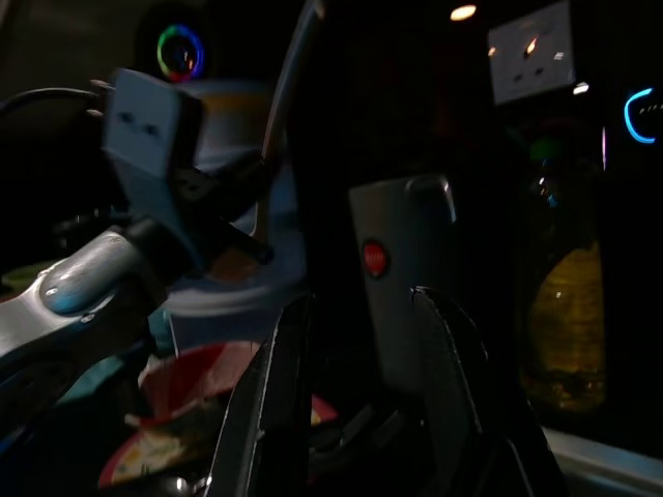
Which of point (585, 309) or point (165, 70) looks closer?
point (585, 309)

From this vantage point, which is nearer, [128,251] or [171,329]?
[128,251]

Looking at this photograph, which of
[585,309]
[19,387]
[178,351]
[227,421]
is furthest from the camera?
[178,351]

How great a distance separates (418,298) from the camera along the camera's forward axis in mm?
103

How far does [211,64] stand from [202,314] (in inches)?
14.89

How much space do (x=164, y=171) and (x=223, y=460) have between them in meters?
0.185

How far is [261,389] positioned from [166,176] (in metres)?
0.177

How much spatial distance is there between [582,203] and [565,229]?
2.9 centimetres

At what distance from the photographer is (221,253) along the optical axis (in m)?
0.277

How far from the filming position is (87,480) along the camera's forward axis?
41.2 cm

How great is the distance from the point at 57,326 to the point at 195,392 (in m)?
0.275

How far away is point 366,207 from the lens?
475 millimetres

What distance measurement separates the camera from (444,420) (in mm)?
75

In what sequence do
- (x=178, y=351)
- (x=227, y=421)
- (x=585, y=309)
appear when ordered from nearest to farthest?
(x=227, y=421) → (x=585, y=309) → (x=178, y=351)

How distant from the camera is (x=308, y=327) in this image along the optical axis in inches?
3.53

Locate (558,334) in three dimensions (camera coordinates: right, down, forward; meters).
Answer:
(0.219, 0.092, 0.407)

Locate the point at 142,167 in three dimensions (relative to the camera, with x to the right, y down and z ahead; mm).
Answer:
(-102, -39, 224)

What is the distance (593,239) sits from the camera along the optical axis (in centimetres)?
38.0

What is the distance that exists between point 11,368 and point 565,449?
43.7cm

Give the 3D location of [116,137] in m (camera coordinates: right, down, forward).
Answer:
(-0.115, -0.055, 0.223)

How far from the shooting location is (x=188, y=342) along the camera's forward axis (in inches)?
23.33

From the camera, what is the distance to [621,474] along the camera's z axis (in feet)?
1.170
